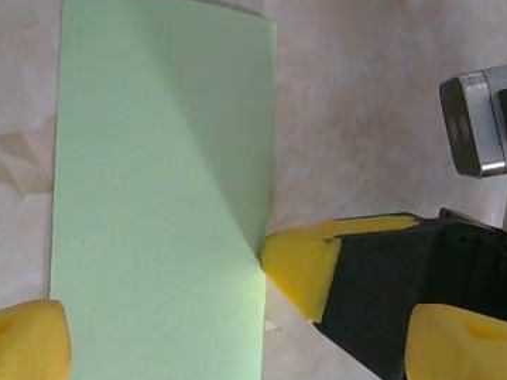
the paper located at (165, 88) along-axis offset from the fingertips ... 0.13 metres
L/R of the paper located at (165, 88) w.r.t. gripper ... Left
